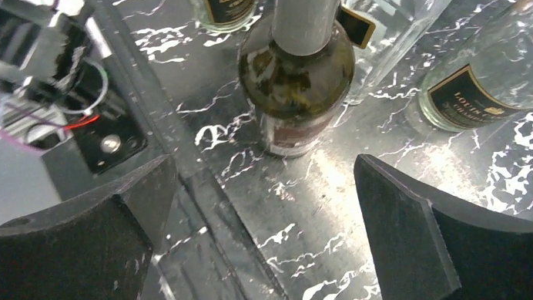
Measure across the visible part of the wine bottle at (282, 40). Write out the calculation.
Real size ≈ 6.4 cm
Edges: (244, 39), (351, 44)
Apparent size = √((351 − 244)² + (44 − 39)²) = 107 px
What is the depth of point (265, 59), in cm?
18.1
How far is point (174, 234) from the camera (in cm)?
35.9
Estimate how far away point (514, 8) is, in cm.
24.5
